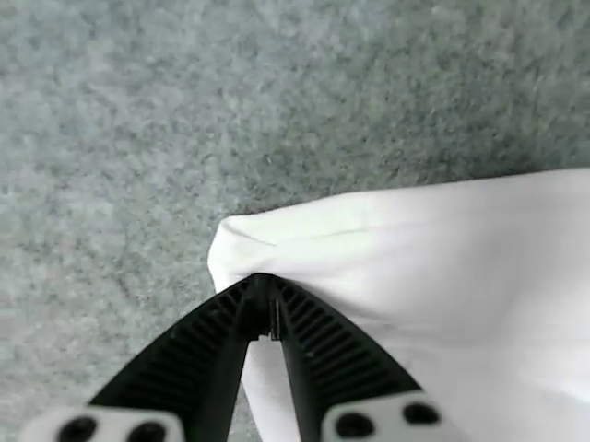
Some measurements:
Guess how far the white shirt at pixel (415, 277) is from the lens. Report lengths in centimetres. 11.1 centimetres
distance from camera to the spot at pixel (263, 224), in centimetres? 10.9 centimetres
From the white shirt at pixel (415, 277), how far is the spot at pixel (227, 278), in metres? 0.050 metres
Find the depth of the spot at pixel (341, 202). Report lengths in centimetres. 10.6 centimetres
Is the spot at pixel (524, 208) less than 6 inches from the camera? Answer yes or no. Yes
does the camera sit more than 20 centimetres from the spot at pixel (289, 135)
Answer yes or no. No
